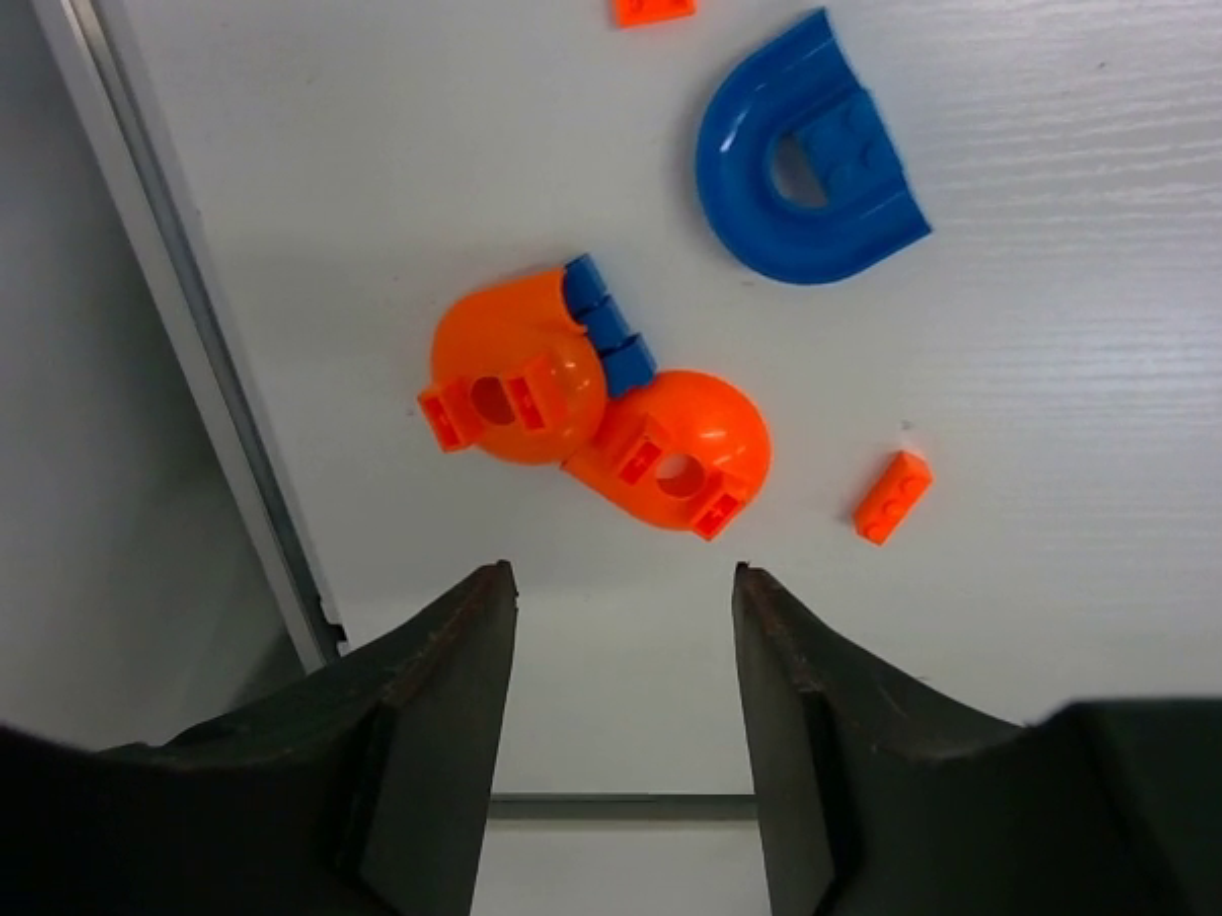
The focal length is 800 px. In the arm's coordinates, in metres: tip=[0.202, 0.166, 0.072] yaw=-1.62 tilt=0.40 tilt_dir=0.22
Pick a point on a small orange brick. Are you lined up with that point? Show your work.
Small orange brick: pixel (892, 497)
Where the gripper would land: (649, 466)
Gap right in the image ≈ 0.062 m
Gap up in the image ≈ -0.012 m
Image right, in the arm's axes = (cos(yaw), sin(yaw)) = (cos(-1.62), sin(-1.62)) = (-0.049, -0.999)
Image up, in the arm's axes = (-sin(yaw), cos(yaw)) = (0.999, -0.049)
Move = gap right × image right + gap up × image up = 0.062 × (-0.049, -0.999) + (-0.012) × (0.999, -0.049) = (-0.015, -0.061) m
New position = tip + move = (0.202, 0.166) + (-0.015, -0.061) = (0.187, 0.105) m
Length of the move = √((-0.015)² + (-0.061)²) = 0.063 m
Lined up (within 0.02 m)? 0.063 ≥ 0.02, so no
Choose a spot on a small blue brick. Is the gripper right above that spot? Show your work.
Small blue brick: pixel (608, 335)
Where the gripper would land: (649, 466)
Gap right in the image ≈ -0.010 m
Gap up in the image ≈ 0.030 m
Image right, in the arm's axes = (cos(yaw), sin(yaw)) = (cos(-1.62), sin(-1.62)) = (-0.049, -0.999)
Image up, in the arm's axes = (-sin(yaw), cos(yaw)) = (0.999, -0.049)
Move = gap right × image right + gap up × image up = -0.010 × (-0.049, -0.999) + 0.030 × (0.999, -0.049) = (0.030, 0.009) m
New position = tip + move = (0.202, 0.166) + (0.030, 0.009) = (0.232, 0.175) m
Length of the move = √(0.030² + 0.009²) = 0.031 m
Lined up (within 0.02 m)? 0.031 ≥ 0.02, so no
